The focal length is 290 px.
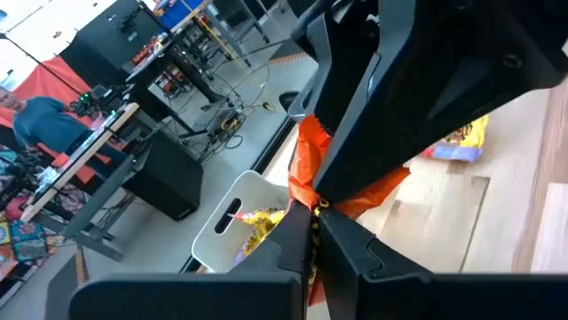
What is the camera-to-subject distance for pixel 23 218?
2064 millimetres

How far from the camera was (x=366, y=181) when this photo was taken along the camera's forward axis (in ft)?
0.329

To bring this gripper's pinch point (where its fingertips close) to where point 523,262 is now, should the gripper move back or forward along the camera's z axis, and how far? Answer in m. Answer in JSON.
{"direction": "forward", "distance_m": 0.119}

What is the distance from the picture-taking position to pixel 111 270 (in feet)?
8.478

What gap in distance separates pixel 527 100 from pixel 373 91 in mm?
334

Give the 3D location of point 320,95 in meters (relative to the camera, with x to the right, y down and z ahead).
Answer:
(0.016, -0.030, 0.130)

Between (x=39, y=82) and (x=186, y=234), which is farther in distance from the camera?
(x=39, y=82)

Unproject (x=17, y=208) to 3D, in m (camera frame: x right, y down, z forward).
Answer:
(-2.485, 0.423, 2.628)

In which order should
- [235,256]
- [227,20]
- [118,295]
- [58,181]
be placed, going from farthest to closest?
1. [227,20]
2. [58,181]
3. [235,256]
4. [118,295]

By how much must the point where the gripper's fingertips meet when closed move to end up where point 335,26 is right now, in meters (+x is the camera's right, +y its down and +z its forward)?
(0.012, -0.082, 0.024)

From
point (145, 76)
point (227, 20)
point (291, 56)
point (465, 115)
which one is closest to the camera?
point (465, 115)

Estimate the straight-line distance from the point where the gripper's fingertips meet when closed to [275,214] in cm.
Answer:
26.9

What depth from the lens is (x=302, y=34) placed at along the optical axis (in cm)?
17.3

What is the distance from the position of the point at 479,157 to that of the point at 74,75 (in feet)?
13.121

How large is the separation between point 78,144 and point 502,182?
3009 millimetres

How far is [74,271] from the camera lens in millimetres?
3095

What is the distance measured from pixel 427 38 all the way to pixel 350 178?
0.049 meters

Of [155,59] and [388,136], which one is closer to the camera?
[388,136]

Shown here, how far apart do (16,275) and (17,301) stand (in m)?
0.333

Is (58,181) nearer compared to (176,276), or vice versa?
(176,276)

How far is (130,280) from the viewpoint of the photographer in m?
0.035

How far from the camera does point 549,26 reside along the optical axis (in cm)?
7.4

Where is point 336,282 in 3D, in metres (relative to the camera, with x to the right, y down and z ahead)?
(0.013, 0.031, 0.076)

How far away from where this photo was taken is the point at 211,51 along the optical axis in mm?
4803

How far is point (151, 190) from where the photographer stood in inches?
88.66

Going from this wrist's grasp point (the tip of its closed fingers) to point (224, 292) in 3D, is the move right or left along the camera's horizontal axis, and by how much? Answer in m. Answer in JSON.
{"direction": "left", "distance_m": 0.018}

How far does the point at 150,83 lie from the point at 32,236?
269.9 cm
